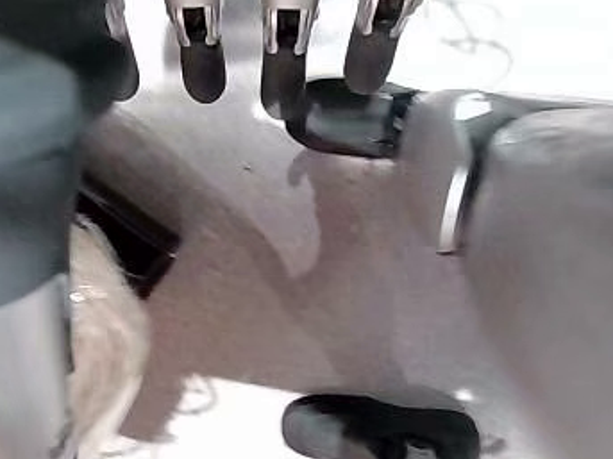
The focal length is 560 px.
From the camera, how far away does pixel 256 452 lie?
656mm

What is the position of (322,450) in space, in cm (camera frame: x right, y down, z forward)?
(1.6, 23.9, 61.4)

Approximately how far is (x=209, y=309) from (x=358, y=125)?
257 mm

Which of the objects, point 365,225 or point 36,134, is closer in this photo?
point 36,134

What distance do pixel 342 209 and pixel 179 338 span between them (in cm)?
23.4

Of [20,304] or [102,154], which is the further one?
[102,154]

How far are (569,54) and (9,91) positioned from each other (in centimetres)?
64.3

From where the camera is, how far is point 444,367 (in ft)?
2.12

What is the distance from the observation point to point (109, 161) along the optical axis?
1.963 feet

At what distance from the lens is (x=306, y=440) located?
24.33 inches

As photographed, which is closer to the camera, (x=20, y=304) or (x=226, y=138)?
(x=20, y=304)

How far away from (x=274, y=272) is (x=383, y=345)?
0.14 meters

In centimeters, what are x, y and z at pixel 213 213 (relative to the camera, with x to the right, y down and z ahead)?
(-10.2, -1.8, 61.3)

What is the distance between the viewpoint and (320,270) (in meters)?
0.63

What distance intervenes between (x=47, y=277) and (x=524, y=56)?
60.9cm

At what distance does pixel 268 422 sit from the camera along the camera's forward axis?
65.2 cm

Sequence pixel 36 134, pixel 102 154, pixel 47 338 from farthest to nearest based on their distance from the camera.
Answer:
pixel 102 154 → pixel 47 338 → pixel 36 134

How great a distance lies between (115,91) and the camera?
0.08m

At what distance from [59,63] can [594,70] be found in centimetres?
64.8

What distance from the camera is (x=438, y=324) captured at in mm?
640

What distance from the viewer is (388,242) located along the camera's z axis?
0.63 metres

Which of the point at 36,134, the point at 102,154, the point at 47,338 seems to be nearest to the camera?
the point at 36,134

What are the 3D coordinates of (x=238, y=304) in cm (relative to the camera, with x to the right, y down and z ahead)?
(-7.6, 8.5, 62.9)
